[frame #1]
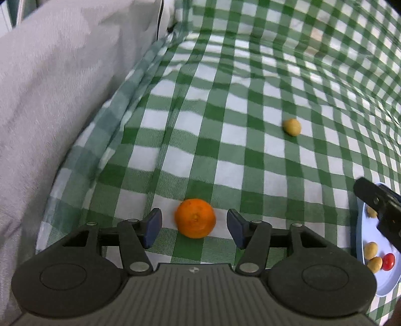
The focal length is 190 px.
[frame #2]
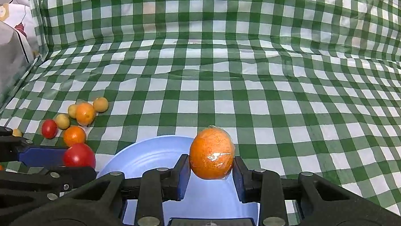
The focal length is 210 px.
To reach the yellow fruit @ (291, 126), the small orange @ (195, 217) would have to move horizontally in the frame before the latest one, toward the right.
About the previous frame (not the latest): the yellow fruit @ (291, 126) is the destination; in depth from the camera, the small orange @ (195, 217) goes farther
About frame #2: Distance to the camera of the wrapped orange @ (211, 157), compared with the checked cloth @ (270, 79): closer.
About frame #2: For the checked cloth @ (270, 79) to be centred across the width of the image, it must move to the left.
